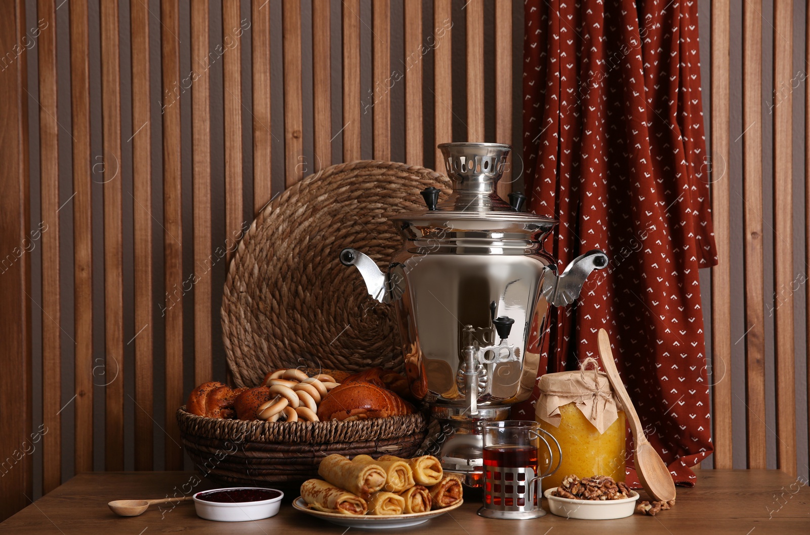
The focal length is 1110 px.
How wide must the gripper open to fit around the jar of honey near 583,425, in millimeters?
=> 107 millimeters.
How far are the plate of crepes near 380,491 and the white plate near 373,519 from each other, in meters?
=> 0.039 meters.
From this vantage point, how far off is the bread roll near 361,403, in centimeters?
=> 153.9 centimeters.
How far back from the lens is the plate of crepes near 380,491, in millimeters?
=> 1404 millimeters.
